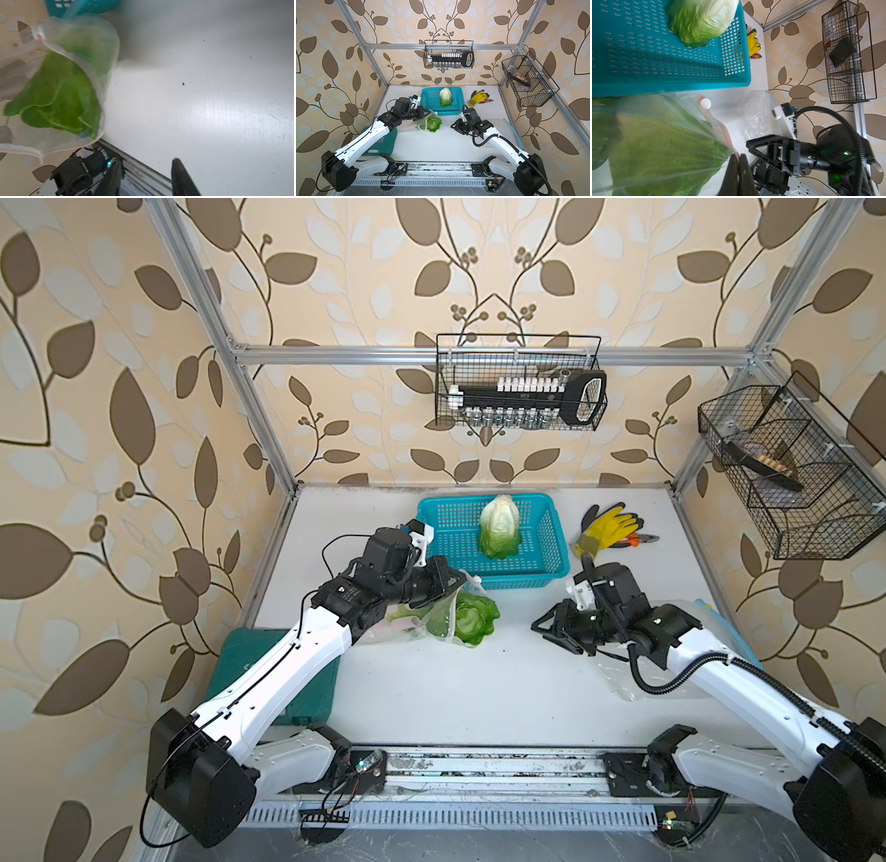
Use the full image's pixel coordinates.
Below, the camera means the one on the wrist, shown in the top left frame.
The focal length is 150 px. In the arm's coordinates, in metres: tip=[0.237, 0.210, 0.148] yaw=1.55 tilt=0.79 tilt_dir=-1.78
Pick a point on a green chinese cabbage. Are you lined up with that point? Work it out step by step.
Green chinese cabbage: at (59, 97)
Where the gripper would land if it went straight down: (221, 102)
Offset right in the image ≈ -0.112 m
Offset up in the image ≈ 0.017 m
Image right, in the arm's axes = (cos(yaw), sin(yaw)) = (cos(1.55), sin(1.55)) = (0.021, 1.000)
Image up, in the arm's axes = (-sin(yaw), cos(yaw)) = (-1.000, 0.021)
Move = offset right × image right + offset up × image up = -0.112 × (0.021, 1.000) + 0.017 × (-1.000, 0.021) = (-0.019, -0.112) m
Goal = tip + move = (0.237, 0.210) + (-0.019, -0.112) = (0.218, 0.098) m
Length of the move = √((-0.019)² + (-0.112)²) = 0.114 m
Lined up (within 0.02 m)? 0.114 ≥ 0.02, so no
